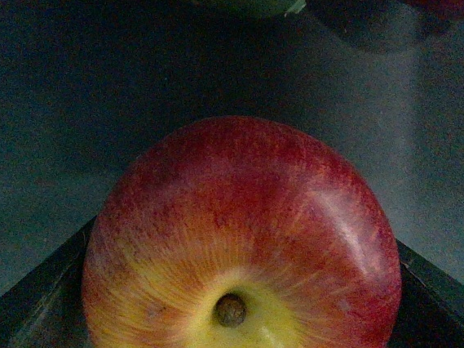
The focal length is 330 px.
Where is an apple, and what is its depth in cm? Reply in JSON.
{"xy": [243, 233], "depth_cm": 6.0}
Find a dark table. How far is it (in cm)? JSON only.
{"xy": [40, 119], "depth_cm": 12.8}
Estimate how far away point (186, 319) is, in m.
0.063
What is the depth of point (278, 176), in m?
0.063
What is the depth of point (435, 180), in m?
0.132
